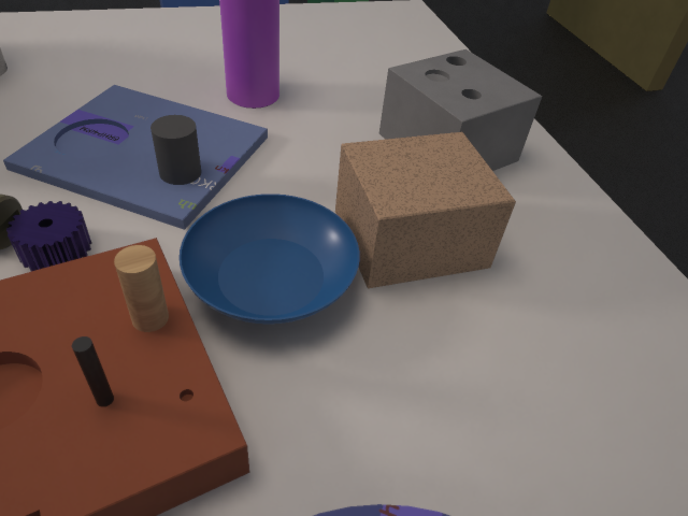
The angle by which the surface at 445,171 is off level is 0°.
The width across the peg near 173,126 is 2.7 centimeters.
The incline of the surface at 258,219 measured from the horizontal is 43°.
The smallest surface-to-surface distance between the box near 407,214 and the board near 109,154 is 7.6 centimeters.
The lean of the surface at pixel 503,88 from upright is 90°.
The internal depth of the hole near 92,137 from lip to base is 0.4 centimeters.
